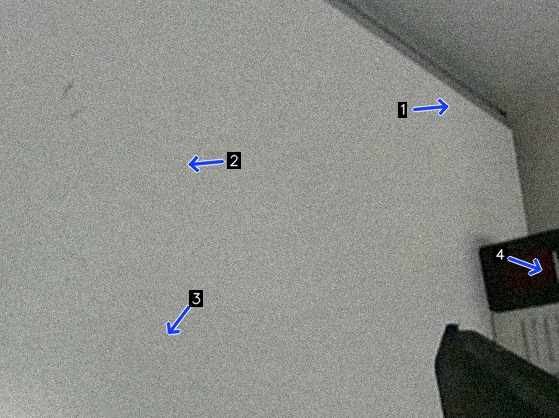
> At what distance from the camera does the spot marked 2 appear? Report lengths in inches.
approx. 24 inches
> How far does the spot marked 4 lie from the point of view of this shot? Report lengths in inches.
approx. 36 inches
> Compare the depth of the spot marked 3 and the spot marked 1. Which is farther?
the spot marked 1
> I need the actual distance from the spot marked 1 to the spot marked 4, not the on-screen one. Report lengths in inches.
approx. 9 inches
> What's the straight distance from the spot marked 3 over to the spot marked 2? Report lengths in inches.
approx. 5 inches
